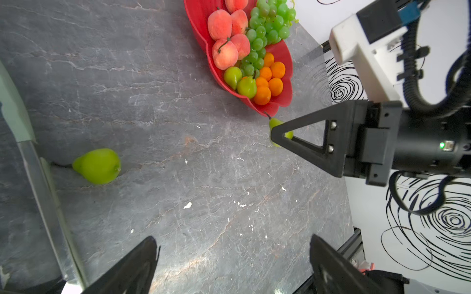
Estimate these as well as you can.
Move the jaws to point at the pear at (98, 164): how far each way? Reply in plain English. Lining the jaws up with the pear at (98, 164) requires a translation of 4.6 in left and 0.5 in up.
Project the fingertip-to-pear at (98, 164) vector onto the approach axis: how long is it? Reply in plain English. Only counting the approach direction, the pear at (98, 164) is forward of the fingertip plane by 2.3 in.
